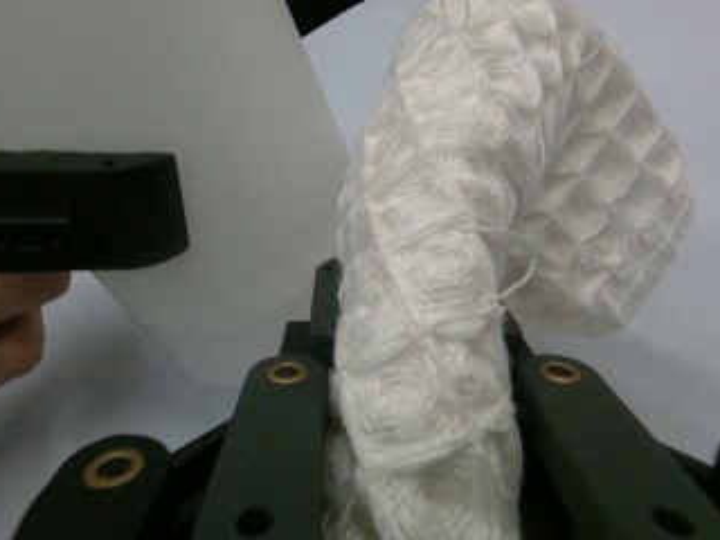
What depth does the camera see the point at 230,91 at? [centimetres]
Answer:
roughly 11.3 centimetres
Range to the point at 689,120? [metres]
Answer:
roughly 0.234 metres
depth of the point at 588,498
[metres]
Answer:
roughly 0.054 metres
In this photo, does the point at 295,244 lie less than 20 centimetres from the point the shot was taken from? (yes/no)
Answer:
yes
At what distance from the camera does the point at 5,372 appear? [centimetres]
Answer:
roughly 15.6 centimetres
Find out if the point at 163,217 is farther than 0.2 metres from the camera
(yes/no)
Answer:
no
